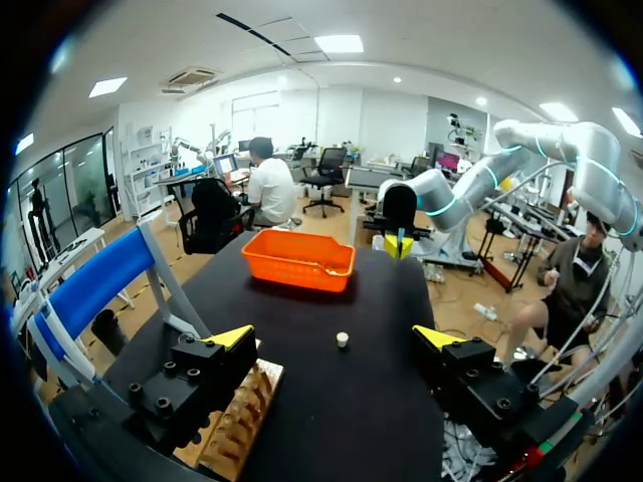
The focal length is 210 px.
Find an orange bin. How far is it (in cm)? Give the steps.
Location: (279, 250)
Edge pixels: (242, 249), (352, 267)
Size in pixels = √((352 − 242)² + (267 − 249)²) = 111 px
True size ≈ 32.2 cm
Distance from the camera = focal length × true size / size in pixels = 210 × 32.2 / 111 = 60.9 cm
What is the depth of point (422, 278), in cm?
61.5
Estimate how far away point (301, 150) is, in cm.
230.6
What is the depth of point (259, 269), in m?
0.549
